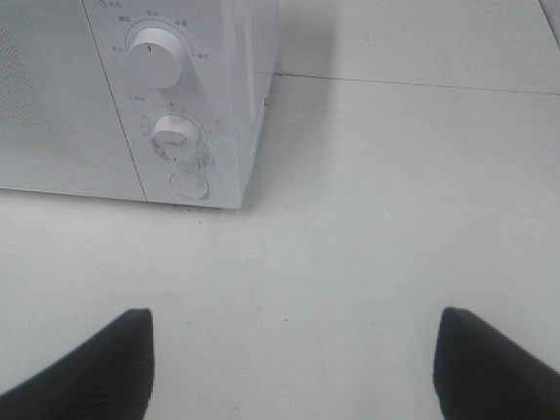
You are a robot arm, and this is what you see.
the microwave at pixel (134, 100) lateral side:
Left.
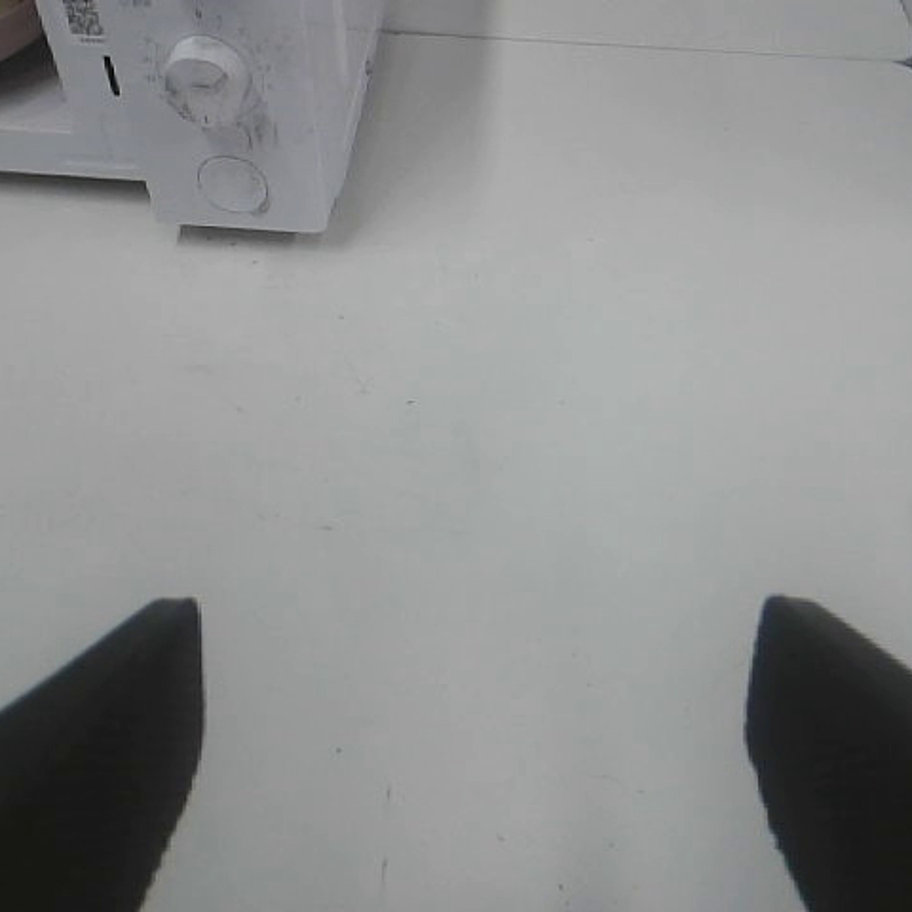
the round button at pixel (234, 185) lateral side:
Left.
